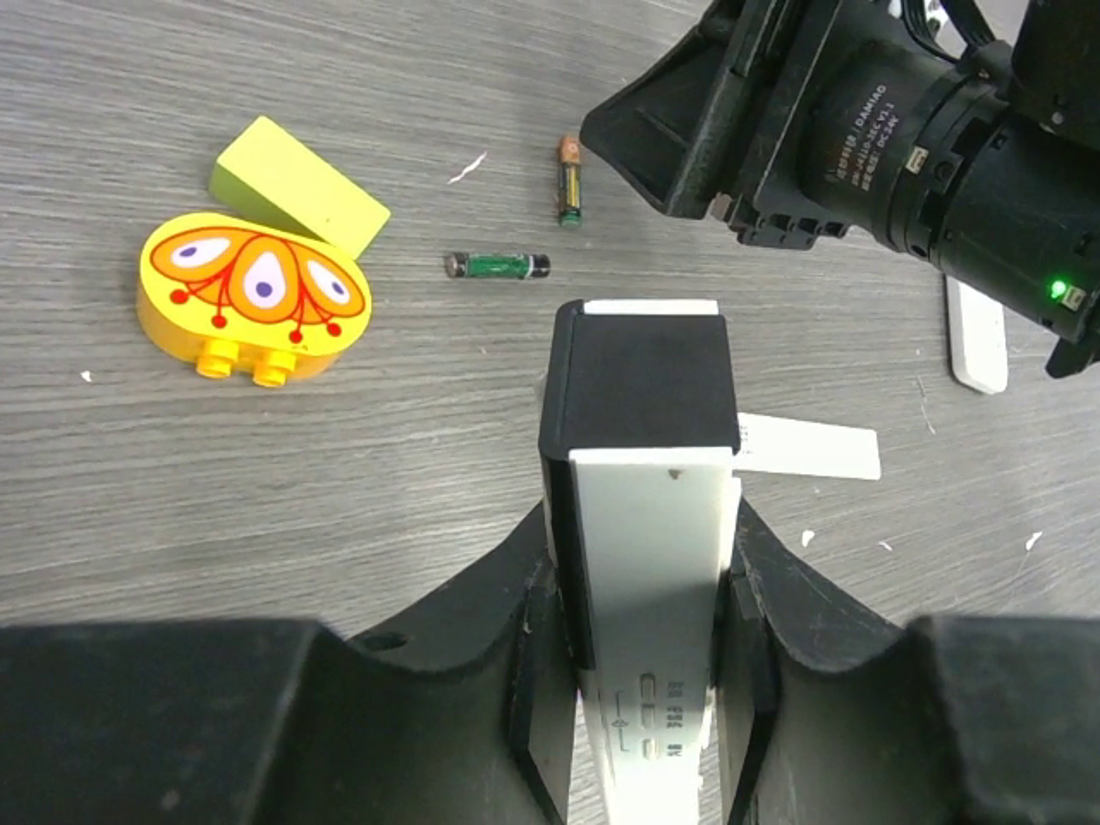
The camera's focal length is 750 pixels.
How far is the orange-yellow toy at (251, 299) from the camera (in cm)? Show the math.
True span: about 4.5 cm
Edge pixels: (233, 369), (270, 230)
Span in pixels = sqrt((270 - 233)^2 + (369 - 230)^2) = 144 px
Depth = focal length * true span / span in pixels = 750 * 4.5 / 144 = 23.4 cm
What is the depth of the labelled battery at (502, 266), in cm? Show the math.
True span: about 4.3 cm
Edge pixels: (445, 265), (548, 268)
Span in pixels = sqrt((548 - 445)^2 + (268 - 265)^2) = 103 px
Depth = focal length * true span / span in pixels = 750 * 4.3 / 103 = 31.3 cm
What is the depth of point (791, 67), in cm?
23.0
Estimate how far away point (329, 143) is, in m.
0.28
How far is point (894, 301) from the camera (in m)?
0.48
